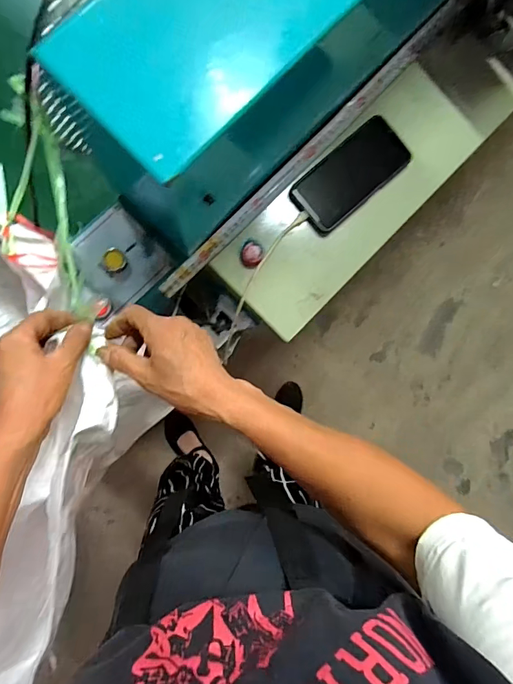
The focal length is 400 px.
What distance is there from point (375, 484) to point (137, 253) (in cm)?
39.2

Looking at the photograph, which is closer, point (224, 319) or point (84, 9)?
point (84, 9)

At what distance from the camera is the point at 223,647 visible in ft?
0.84

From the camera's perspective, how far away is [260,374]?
1271 millimetres

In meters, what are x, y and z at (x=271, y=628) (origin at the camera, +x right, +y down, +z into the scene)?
(0.010, 0.190, 0.267)

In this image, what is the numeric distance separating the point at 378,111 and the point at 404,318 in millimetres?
932

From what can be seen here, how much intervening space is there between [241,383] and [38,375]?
0.570ft

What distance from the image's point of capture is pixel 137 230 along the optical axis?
1.706ft

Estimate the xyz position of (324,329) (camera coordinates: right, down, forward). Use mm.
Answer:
(226, -42, 1348)

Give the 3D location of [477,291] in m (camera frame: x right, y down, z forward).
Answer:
(0.751, -0.170, 1.364)

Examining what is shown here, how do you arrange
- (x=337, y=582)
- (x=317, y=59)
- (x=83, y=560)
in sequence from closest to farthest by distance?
(x=337, y=582) → (x=317, y=59) → (x=83, y=560)

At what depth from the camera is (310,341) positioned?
1339mm

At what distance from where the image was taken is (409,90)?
539mm

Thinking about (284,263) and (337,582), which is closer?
(337,582)

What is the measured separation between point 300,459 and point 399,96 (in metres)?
0.50

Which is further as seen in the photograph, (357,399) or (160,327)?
(357,399)

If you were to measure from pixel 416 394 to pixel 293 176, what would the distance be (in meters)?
1.07

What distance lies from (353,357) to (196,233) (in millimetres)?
948

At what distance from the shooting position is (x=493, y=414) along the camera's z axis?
1.40 metres

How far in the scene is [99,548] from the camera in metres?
1.23

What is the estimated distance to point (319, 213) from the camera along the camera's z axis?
1.743 ft

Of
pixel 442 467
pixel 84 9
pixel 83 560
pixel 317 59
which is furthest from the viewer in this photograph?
pixel 442 467

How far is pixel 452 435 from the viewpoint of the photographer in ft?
4.55
